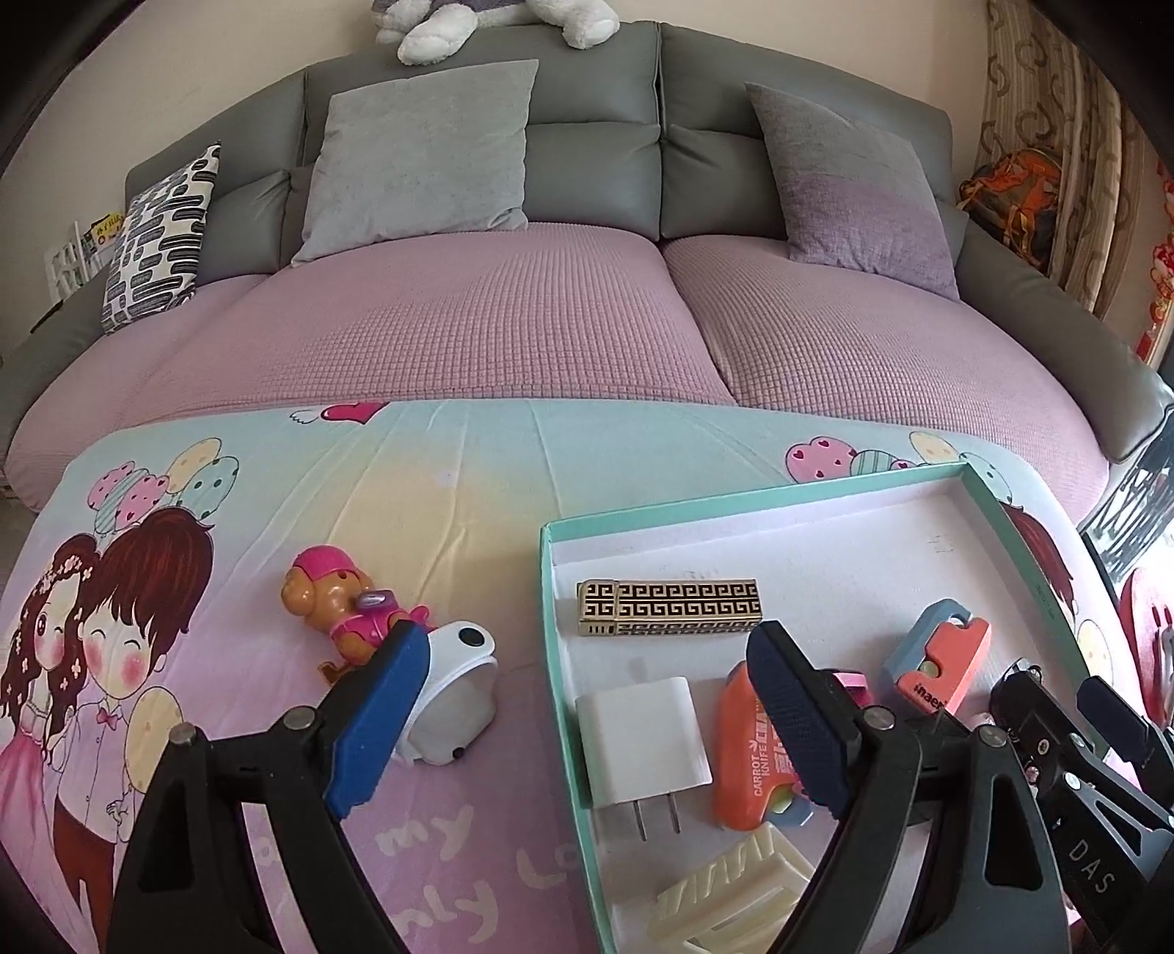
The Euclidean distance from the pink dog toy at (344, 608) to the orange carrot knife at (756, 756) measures 17.5 cm.
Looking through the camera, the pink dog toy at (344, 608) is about 17.2 cm away.
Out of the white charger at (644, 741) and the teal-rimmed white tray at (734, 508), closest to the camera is the white charger.
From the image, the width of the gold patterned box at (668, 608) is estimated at 2.3 cm.
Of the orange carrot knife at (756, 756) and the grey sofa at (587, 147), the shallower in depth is the orange carrot knife.
